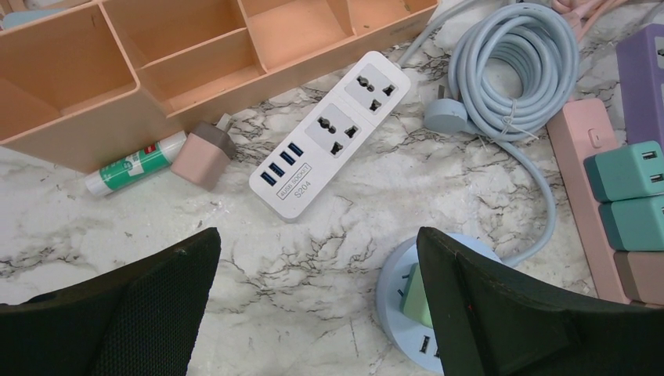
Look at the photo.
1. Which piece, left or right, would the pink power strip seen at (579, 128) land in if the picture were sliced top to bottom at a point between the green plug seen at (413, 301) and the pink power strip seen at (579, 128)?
right
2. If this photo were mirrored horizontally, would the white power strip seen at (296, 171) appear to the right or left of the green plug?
right
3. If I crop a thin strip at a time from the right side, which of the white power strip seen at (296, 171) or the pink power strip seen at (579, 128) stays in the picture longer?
the white power strip
